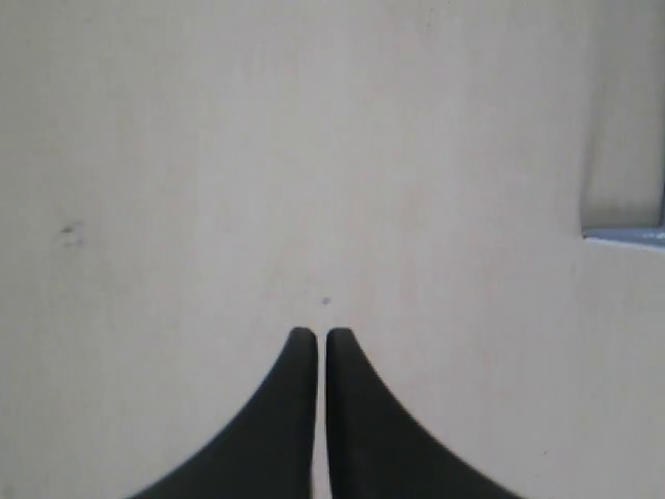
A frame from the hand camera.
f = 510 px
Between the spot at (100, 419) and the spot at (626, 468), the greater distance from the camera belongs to the spot at (626, 468).
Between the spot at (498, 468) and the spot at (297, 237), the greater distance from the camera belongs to the spot at (498, 468).
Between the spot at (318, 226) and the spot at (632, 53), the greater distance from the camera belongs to the spot at (632, 53).
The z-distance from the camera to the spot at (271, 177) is 0.256 metres.
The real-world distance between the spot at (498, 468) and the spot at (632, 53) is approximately 0.300 metres.
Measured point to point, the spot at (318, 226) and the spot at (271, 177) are 0.036 metres apart.
